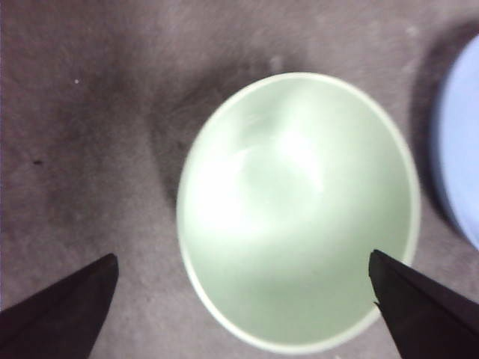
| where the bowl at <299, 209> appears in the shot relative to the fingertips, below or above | Above. |
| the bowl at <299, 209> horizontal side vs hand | Right. |
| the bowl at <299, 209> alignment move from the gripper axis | 3.5 cm right and 2.6 cm down. |
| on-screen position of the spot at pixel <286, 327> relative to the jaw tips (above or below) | Below. |
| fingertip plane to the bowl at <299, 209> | 9.9 cm. |
